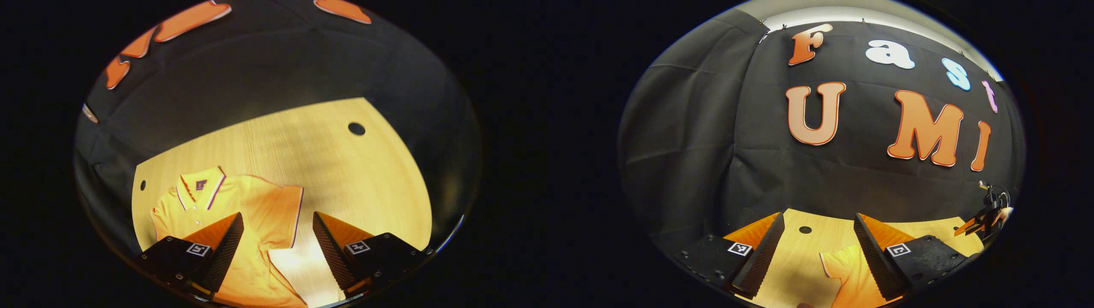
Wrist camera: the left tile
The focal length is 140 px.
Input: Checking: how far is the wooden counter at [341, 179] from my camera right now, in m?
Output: It's roughly 0.281 meters from the lens.
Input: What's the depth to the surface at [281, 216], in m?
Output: It's roughly 0.266 meters from the lens.
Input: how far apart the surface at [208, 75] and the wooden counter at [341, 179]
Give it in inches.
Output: 16.0 inches or so.
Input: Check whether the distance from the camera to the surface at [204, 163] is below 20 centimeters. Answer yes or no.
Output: No
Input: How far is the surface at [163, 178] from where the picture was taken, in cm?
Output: The surface at [163, 178] sits about 37.8 centimeters away.
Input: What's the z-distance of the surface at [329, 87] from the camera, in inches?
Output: The camera is 12.9 inches from the surface at [329, 87].
